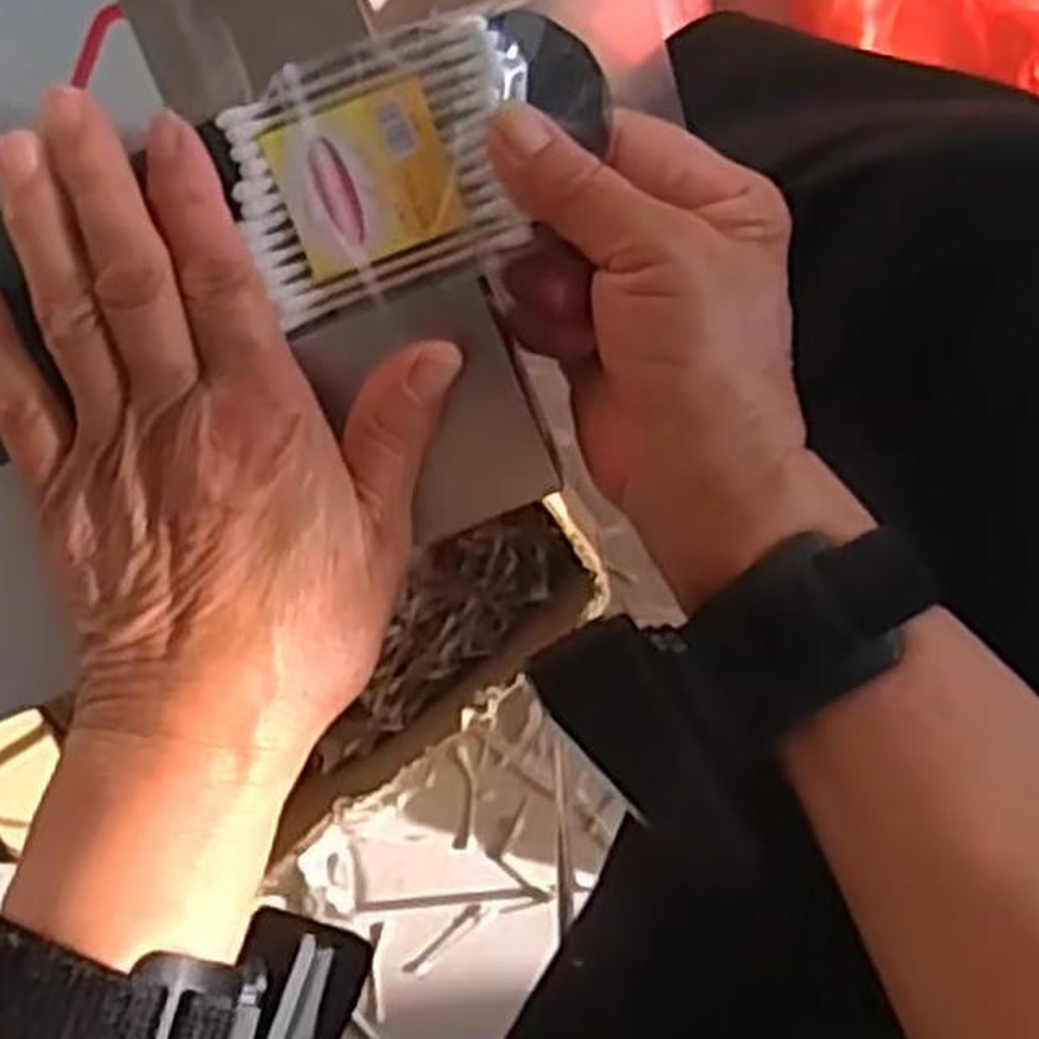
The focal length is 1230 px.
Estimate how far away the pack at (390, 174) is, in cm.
31.6
